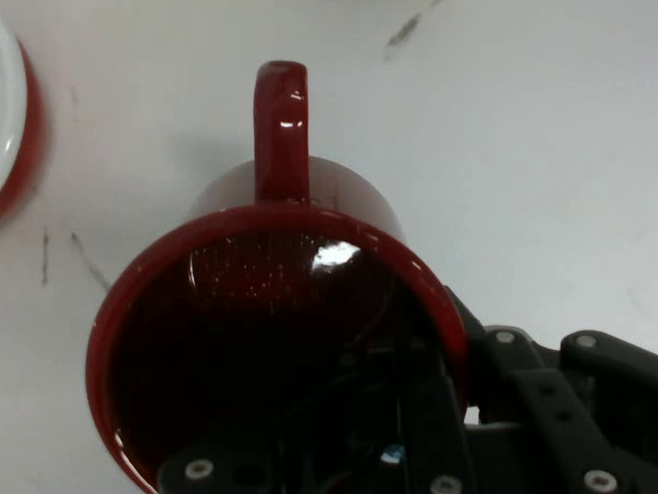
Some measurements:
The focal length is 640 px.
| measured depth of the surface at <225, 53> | 0.338m |
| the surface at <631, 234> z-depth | 0.325m |
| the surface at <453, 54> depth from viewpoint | 0.330m |
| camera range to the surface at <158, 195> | 0.337m |
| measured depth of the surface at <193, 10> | 0.340m |
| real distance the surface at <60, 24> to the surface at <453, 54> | 0.207m |
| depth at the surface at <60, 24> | 0.343m |
